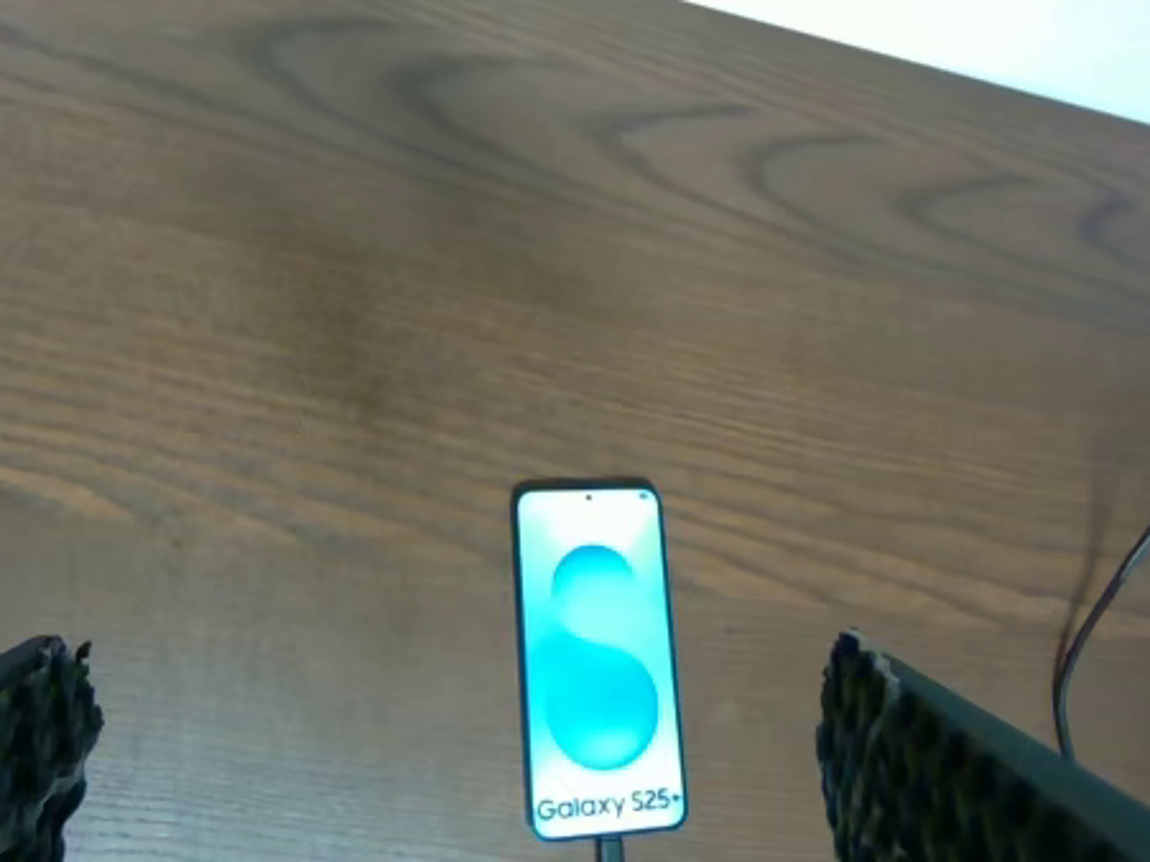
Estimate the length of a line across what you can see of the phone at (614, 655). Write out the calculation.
Physical span: about 7.5 cm
Endpoints: (518, 661), (673, 652)
Apparent span = sqrt((673 - 518)^2 + (661 - 652)^2) = 155 px
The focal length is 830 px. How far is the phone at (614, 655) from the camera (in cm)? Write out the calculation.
Distance = focal length * physical span / apparent span = 830 * 7.5 / 155 = 40.2 cm
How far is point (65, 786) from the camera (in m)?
0.098
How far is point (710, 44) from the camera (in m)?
0.496
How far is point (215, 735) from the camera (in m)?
0.353
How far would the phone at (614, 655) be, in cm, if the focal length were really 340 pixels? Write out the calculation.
Distance = focal length * physical span / apparent span = 340 * 7.5 / 155 = 16.5 cm
